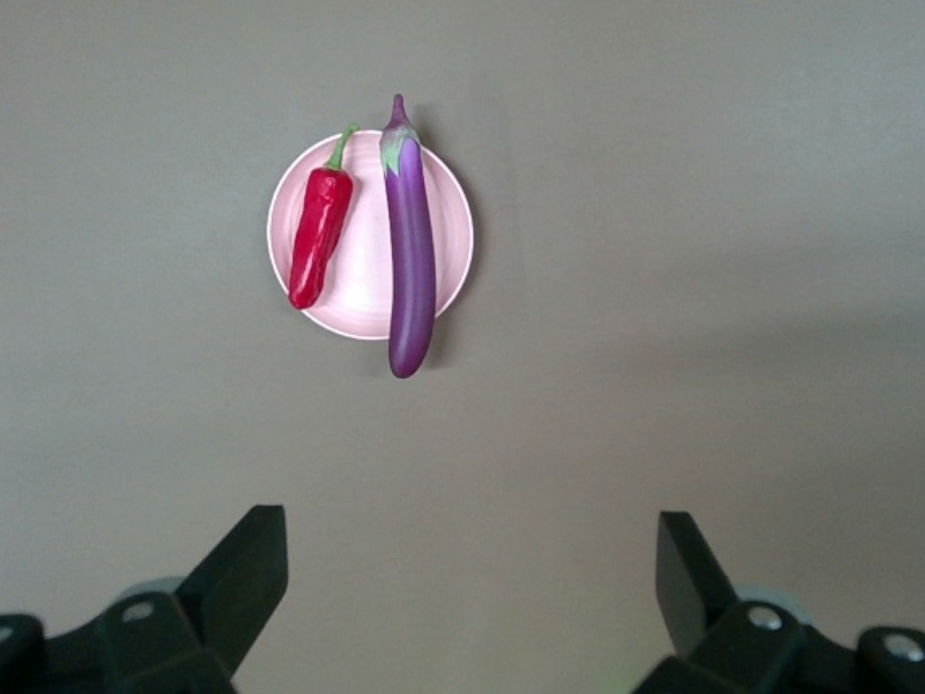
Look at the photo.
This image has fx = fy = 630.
| the purple eggplant at 412,247 left/right from fingers | Left: 0.08 metres |
| end effector to the purple eggplant at 412,247 axial | 0.39 metres |
